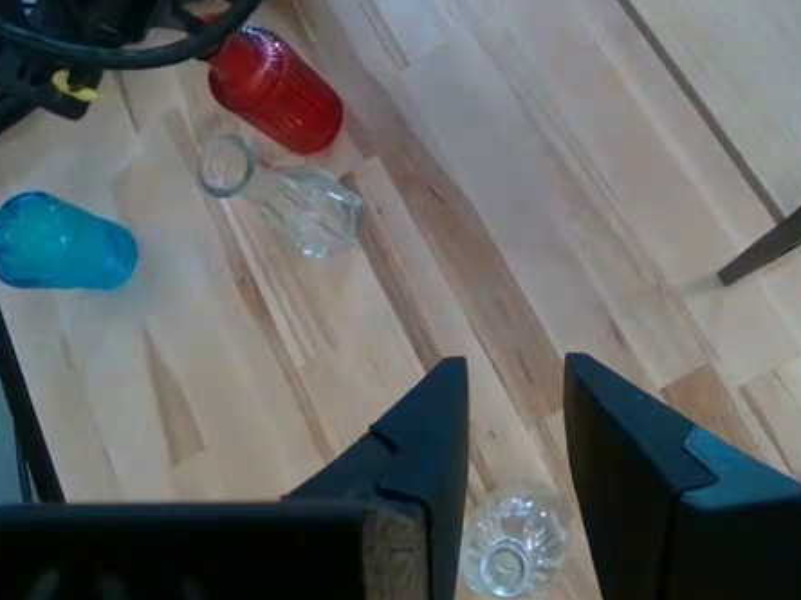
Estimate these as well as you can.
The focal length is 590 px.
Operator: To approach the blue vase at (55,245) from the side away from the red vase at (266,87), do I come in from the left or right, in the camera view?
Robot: left
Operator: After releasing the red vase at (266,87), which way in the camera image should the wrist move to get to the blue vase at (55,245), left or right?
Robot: left
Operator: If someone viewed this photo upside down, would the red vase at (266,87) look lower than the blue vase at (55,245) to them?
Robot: yes
